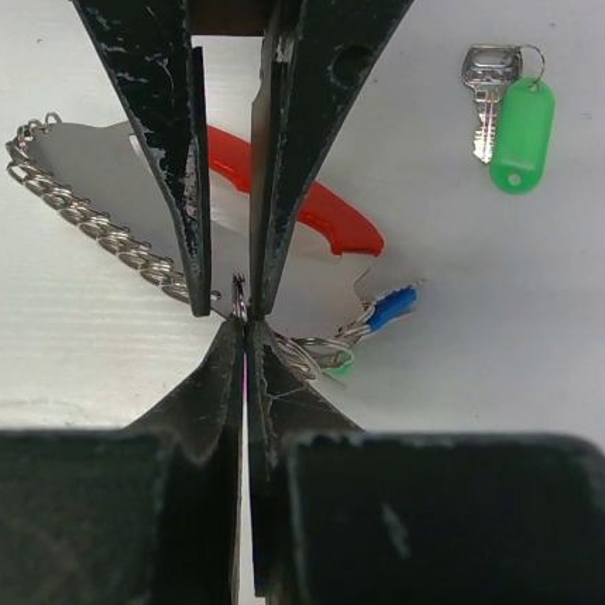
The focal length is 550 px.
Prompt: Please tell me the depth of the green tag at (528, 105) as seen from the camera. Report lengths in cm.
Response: 23 centimeters

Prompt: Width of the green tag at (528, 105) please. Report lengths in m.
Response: 0.02 meters

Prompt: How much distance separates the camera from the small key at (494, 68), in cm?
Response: 24 centimeters

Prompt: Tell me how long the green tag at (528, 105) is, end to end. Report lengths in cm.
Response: 5 centimeters

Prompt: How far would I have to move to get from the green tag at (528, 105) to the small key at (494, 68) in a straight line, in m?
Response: 0.02 meters

